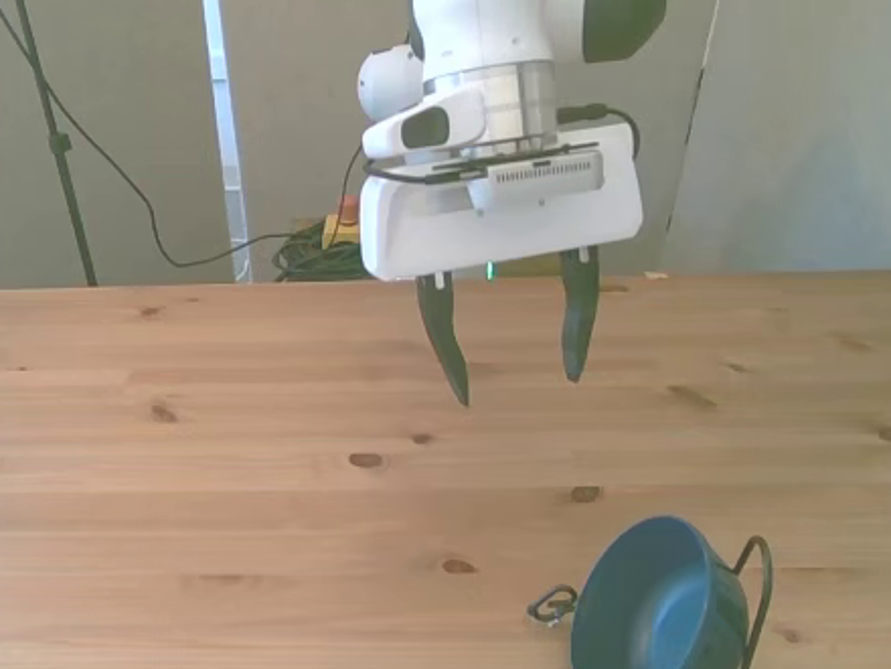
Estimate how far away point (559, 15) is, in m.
0.565
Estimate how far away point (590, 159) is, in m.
0.554
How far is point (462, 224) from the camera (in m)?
0.544
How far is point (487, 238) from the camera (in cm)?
54.9
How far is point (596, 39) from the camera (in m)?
0.573
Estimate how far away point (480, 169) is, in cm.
53.4
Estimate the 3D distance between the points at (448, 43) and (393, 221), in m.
0.119
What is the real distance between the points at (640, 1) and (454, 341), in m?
0.268
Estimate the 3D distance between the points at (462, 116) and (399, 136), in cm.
4.2
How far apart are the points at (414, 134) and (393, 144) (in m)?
0.015
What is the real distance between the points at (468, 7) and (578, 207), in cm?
15.5
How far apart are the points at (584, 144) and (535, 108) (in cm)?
5.6
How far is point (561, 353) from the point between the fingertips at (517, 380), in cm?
4.2
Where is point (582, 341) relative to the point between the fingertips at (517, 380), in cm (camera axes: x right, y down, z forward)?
4.5, -2.9, -0.9
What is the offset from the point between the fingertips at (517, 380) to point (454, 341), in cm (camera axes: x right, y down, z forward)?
-5.1, -2.9, -2.6
